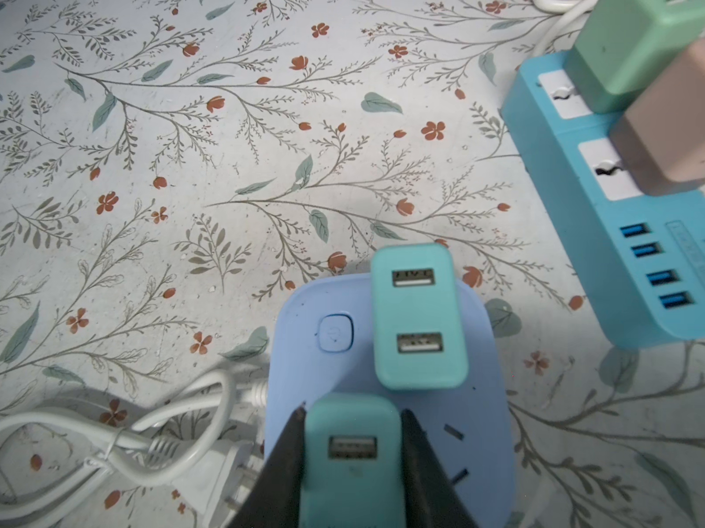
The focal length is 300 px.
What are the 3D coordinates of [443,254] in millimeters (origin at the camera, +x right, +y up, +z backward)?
(28, 3, -92)

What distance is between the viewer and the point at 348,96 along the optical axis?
22.2 cm

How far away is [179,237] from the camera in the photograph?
0.20 meters

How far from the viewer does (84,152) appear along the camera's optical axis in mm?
232

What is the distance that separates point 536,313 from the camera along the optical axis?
0.15m

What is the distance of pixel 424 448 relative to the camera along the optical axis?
0.258 feet

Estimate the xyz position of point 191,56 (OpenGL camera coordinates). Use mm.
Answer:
(-143, 173, -259)

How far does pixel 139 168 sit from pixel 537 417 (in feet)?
0.95

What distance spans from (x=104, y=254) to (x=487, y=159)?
0.26 metres

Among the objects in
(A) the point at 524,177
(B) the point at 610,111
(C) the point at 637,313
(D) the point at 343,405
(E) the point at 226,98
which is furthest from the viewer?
(E) the point at 226,98

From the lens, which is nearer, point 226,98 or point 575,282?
point 575,282

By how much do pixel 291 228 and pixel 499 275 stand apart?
12.6 cm

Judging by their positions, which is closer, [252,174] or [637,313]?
[637,313]

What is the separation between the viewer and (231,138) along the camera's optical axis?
0.22 meters

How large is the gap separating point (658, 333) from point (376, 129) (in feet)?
0.59

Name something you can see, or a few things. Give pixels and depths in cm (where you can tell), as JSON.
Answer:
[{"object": "teal plug", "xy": [353, 461], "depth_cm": 7.8}, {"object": "lavender socket block", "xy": [483, 412]}]

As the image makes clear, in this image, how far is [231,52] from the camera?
0.26 metres

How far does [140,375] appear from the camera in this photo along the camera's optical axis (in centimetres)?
16.7
